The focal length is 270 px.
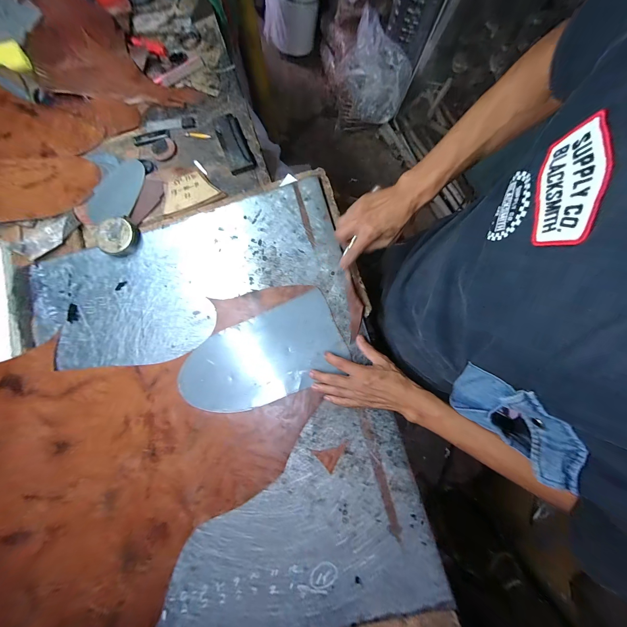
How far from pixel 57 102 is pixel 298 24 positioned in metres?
1.560

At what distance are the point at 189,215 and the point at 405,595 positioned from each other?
2.506 ft

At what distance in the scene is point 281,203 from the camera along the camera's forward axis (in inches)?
20.99

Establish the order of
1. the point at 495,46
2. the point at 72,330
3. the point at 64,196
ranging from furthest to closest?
the point at 495,46, the point at 64,196, the point at 72,330

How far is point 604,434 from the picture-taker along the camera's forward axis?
0.169 meters

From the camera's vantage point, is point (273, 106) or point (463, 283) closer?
point (463, 283)

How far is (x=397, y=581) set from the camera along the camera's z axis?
41.9 centimetres

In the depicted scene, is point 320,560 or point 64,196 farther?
point 64,196

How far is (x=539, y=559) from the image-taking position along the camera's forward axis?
95.8 centimetres

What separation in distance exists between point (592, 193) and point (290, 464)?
0.495 metres

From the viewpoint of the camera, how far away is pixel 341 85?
4.470 feet

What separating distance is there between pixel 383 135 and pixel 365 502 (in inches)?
68.70

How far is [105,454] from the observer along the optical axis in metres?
0.472

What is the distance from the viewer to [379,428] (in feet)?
1.518

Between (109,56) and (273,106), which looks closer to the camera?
(109,56)

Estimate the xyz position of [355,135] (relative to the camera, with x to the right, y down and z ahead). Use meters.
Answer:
(0.247, -1.053, 1.578)

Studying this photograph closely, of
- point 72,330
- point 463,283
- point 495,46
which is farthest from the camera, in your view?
point 495,46

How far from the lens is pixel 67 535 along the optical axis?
0.451m

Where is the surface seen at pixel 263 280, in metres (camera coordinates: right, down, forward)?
(-0.098, -0.064, 0.520)

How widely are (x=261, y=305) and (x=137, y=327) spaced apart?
0.819ft

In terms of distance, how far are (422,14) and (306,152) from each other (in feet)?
2.542

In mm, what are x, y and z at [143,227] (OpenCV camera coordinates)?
(-357, -180, 562)

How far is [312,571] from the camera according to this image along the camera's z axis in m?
0.429
